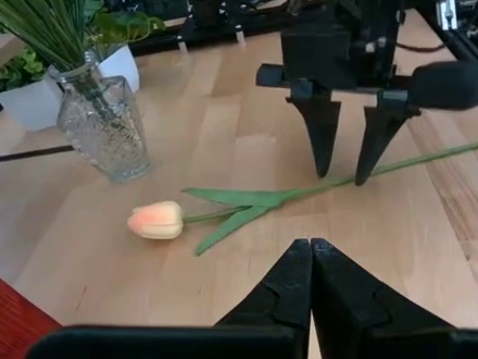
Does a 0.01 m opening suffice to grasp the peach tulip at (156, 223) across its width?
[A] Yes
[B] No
[B]
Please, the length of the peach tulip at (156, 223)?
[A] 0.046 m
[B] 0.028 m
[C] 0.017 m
[A]
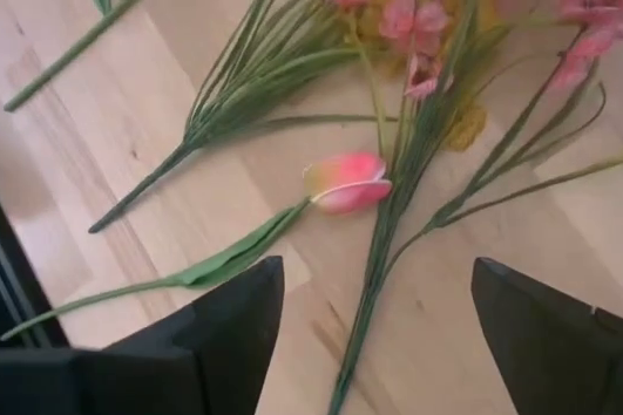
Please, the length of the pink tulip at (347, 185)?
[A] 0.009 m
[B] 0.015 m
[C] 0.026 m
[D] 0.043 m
[D]
